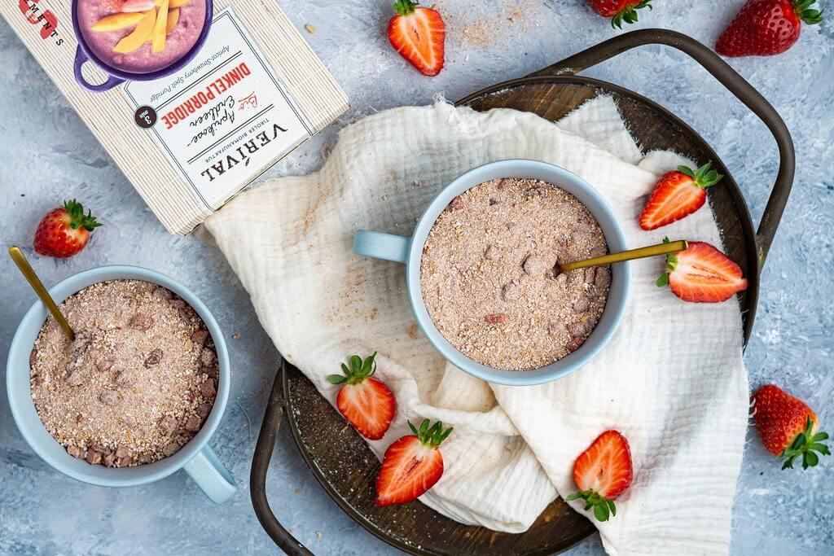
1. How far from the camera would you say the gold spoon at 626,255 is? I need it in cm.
About 55.3 centimeters.
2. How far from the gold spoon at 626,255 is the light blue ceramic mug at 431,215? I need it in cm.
About 9.6 centimeters.
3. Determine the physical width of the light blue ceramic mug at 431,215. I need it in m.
About 0.109 meters.
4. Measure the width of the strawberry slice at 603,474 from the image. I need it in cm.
About 3.1 centimeters.
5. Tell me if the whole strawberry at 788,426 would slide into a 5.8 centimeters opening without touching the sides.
Yes.
